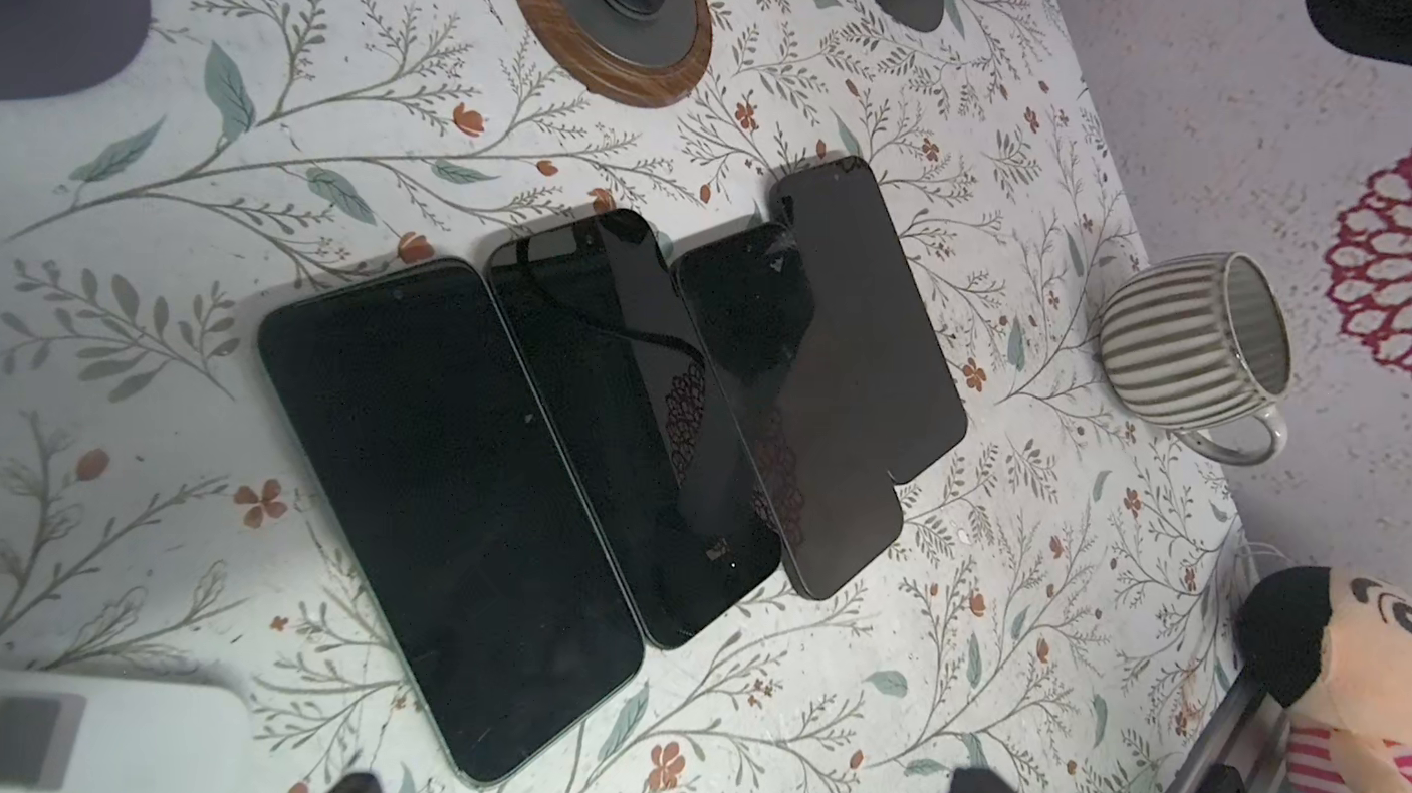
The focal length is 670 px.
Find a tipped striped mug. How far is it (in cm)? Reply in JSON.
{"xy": [1199, 349], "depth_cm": 39.0}
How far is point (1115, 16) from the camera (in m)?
0.546
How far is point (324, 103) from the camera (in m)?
0.220
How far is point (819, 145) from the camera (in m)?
0.345
